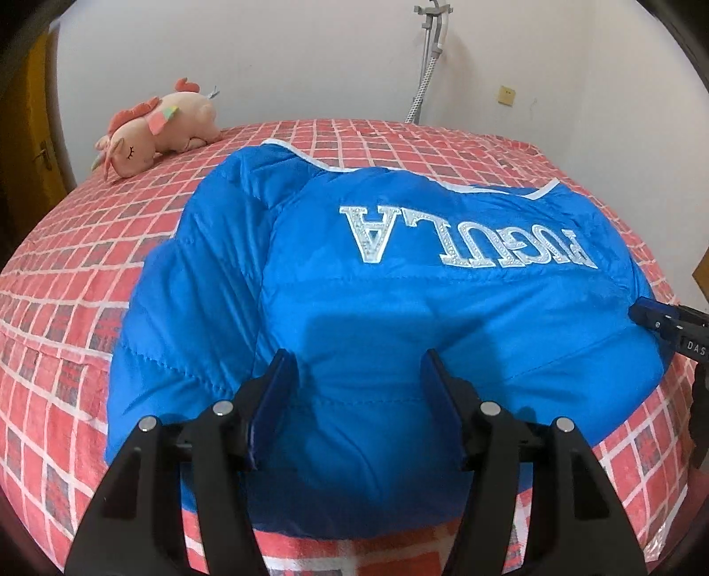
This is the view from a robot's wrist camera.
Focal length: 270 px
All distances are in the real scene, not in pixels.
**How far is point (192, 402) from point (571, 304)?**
8.2 inches

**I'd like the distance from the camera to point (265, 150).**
7.7 inches

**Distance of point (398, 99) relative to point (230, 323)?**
45.2 inches

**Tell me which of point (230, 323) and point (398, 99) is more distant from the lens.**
point (398, 99)

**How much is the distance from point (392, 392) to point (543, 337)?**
3.6 inches

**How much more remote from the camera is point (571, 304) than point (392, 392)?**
1.1 inches

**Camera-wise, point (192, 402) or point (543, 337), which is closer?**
point (192, 402)

